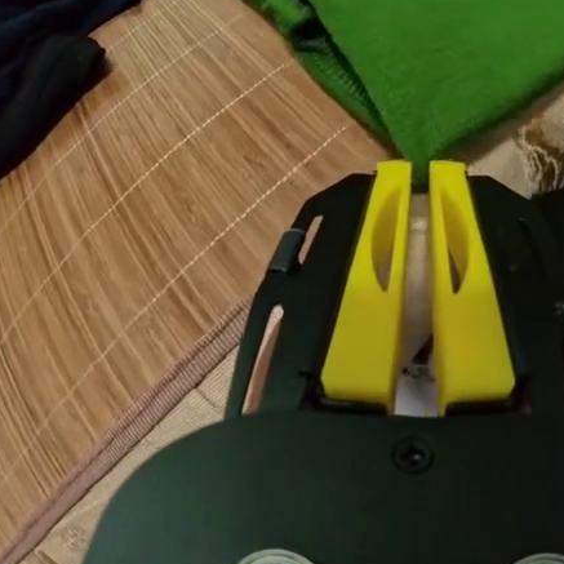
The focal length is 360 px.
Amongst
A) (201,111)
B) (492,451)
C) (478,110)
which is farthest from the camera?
(201,111)

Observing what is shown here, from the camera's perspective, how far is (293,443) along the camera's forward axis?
0.200 ft

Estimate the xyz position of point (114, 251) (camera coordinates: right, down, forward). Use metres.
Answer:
(-0.139, -0.017, 0.297)

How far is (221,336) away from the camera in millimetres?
265

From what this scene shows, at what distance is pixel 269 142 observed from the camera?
276 mm

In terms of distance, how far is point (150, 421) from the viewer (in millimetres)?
275

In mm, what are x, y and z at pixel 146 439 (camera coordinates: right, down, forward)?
(-110, 123, 277)

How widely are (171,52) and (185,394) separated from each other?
0.30 m

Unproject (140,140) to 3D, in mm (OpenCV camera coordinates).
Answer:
(-133, -114, 308)

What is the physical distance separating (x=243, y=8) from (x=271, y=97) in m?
0.13

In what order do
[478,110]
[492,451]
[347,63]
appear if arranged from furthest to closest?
[347,63], [478,110], [492,451]

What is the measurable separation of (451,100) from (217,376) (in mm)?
262

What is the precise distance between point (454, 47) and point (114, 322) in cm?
34.4

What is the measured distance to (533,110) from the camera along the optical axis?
0.744ft

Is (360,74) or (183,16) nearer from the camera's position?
(360,74)

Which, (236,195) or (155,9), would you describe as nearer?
(236,195)

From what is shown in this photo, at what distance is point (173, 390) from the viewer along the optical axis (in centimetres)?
27.0

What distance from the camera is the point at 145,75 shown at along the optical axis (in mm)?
322

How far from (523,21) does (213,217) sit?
1.009 ft

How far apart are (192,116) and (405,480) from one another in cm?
31.3

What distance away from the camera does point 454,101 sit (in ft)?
0.72

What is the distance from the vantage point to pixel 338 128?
265 millimetres

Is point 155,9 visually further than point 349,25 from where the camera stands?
Yes
